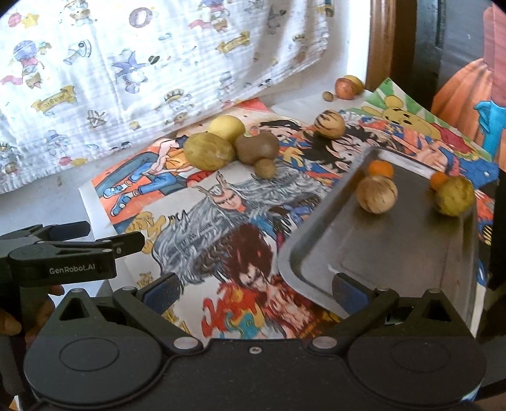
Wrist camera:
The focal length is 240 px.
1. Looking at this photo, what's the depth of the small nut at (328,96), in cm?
approx. 52 centimetres
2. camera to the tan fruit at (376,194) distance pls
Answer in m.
approx. 0.23 metres
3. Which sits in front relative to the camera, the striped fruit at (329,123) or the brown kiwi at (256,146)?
the brown kiwi
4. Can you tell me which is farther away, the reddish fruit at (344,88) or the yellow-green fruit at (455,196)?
the reddish fruit
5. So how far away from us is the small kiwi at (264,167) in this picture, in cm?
approx. 30 centimetres
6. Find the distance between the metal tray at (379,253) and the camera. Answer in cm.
approx. 22 centimetres
